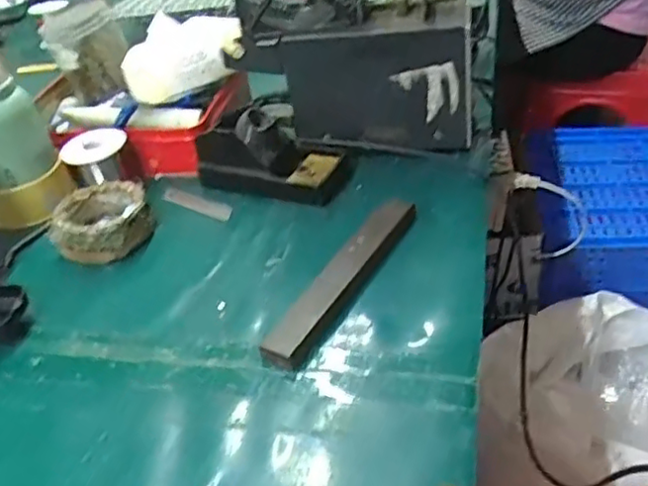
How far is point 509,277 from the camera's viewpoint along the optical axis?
3.544 feet

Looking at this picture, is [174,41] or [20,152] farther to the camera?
[174,41]

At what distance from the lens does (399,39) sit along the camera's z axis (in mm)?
621

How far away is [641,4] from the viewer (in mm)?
1289

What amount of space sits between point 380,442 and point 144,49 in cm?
53.0

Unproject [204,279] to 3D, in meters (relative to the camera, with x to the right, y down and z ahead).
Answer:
(-0.106, 0.033, 0.580)

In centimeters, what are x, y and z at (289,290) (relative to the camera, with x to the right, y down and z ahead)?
(-2.9, 4.0, 55.0)

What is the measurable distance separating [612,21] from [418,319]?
3.595 feet

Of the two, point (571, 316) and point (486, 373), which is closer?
point (486, 373)

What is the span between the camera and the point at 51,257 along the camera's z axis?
62.8cm

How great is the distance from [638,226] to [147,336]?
839 millimetres

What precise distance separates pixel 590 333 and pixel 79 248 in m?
0.689

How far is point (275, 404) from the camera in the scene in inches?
17.92

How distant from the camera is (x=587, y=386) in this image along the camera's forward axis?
0.858 meters

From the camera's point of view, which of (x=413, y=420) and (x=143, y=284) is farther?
(x=143, y=284)

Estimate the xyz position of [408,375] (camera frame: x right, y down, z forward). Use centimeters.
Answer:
(6.0, 9.4, 45.8)

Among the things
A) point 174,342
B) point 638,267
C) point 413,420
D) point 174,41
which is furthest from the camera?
point 638,267

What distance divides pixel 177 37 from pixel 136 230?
0.835 ft

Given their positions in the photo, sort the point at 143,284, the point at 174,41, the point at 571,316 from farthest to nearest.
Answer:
the point at 571,316, the point at 174,41, the point at 143,284

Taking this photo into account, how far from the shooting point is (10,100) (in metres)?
0.634

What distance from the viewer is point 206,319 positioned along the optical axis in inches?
21.05

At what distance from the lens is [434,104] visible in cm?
64.9

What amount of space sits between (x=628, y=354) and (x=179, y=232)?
26.58 inches
